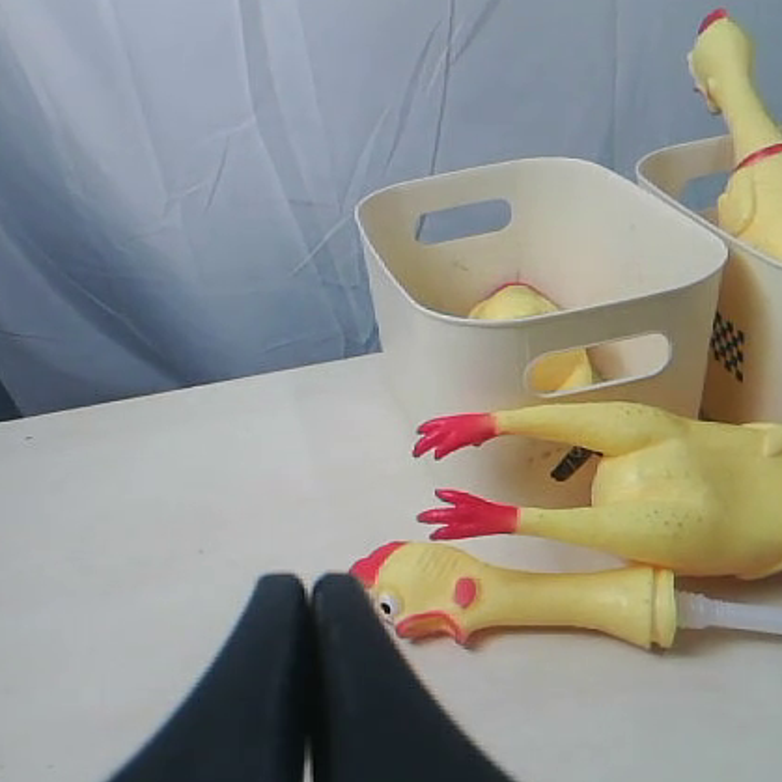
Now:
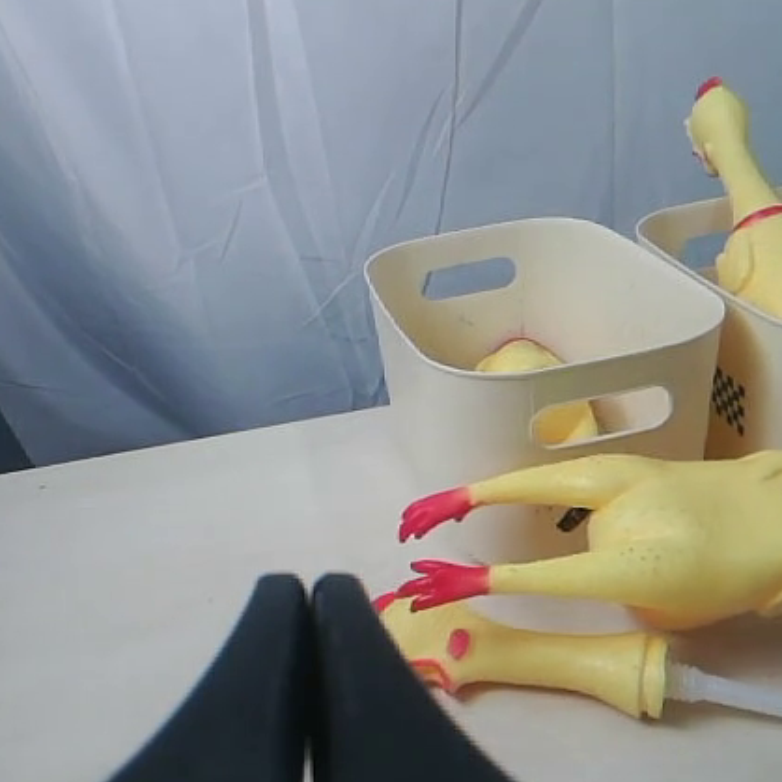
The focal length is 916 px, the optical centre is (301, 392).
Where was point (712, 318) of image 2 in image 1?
[712, 261]
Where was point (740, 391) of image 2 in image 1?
[739, 336]
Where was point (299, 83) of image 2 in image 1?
[288, 16]
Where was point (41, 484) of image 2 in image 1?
[28, 435]
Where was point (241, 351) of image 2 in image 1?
[231, 298]
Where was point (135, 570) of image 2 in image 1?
[124, 521]
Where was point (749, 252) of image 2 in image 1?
[751, 193]
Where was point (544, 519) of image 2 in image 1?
[538, 467]
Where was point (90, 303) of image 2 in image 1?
[75, 249]
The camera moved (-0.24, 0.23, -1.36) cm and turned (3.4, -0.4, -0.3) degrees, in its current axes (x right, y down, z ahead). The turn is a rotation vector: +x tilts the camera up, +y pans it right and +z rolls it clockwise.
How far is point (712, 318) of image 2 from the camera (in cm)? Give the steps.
Same point in image 1: (712, 261)
Lens distortion: small
Corrected for the turn = (712, 261) rotated by (-3.4, 0.4, 0.3) degrees = (717, 318)
Disparity in x = 717 - 712 = 5 px, too small to triangulate
Estimated depth ~ 52.2 cm
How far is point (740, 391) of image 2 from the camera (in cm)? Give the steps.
Same point in image 1: (739, 336)
Lens distortion: small
Corrected for the turn = (739, 336) rotated by (-3.4, 0.4, 0.3) degrees = (746, 393)
Disparity in x = 746 - 740 = 6 px, too small to triangulate
Estimated depth ~ 55.2 cm
